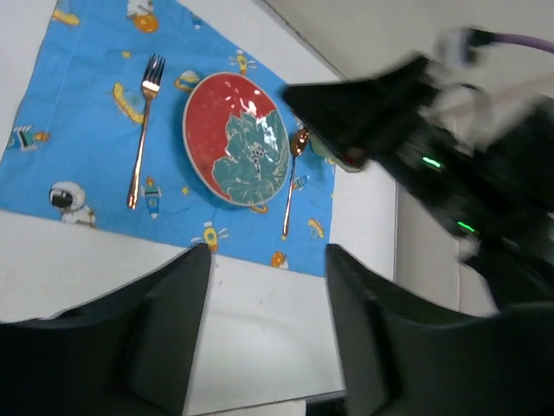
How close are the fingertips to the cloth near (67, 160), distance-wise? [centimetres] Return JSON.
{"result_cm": 34.0}
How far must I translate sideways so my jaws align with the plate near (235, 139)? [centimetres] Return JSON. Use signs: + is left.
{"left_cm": 6.4}
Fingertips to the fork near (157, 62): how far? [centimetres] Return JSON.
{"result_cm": 42.3}
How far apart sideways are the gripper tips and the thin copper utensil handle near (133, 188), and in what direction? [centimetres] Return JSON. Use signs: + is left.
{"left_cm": 18.0}
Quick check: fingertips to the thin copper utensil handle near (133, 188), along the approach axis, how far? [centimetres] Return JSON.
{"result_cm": 21.6}
